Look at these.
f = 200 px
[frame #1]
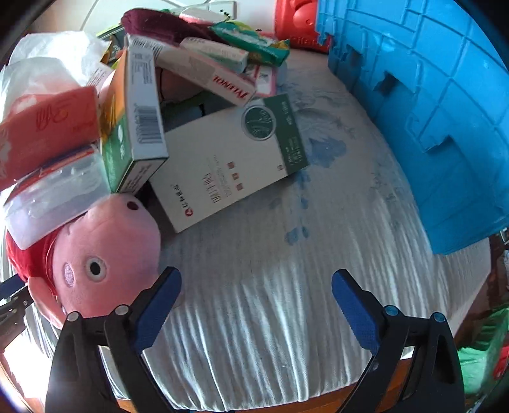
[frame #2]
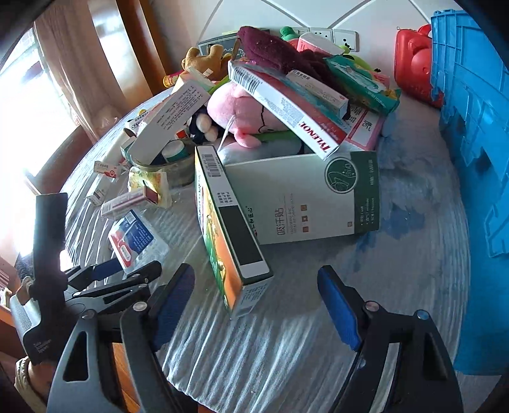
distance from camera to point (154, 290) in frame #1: 8.4 cm
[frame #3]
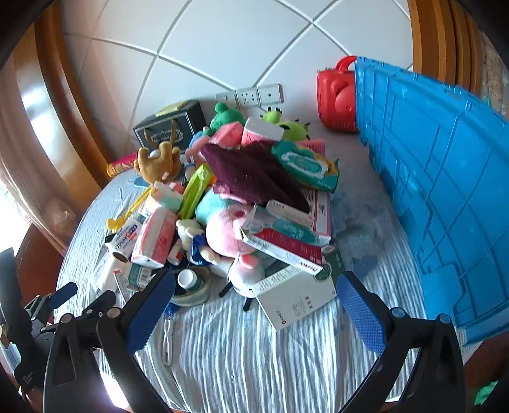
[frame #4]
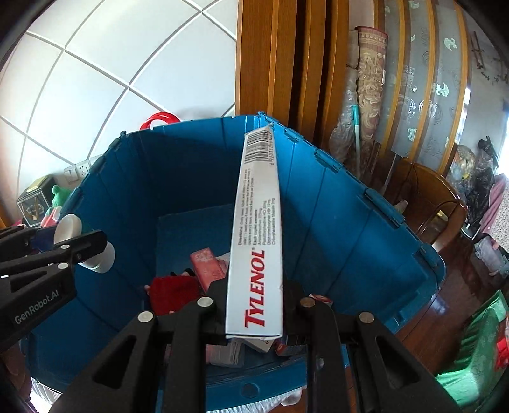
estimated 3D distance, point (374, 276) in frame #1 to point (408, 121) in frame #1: 17.5 cm
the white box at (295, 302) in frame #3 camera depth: 25.3 cm
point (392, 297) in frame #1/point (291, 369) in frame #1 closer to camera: Point (291, 369) in frame #1
